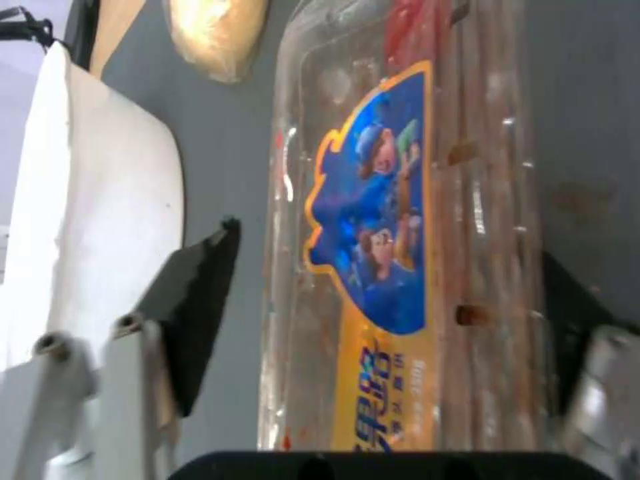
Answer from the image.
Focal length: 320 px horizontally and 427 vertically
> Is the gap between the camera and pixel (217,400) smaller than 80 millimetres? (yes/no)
No
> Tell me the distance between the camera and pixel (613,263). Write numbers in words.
Ninety-two millimetres
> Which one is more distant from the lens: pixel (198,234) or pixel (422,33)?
Pixel (198,234)
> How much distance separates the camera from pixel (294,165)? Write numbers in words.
One hundred forty millimetres
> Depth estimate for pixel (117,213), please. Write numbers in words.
Two hundred twenty millimetres
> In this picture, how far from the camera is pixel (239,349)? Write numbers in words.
One hundred ninety-seven millimetres
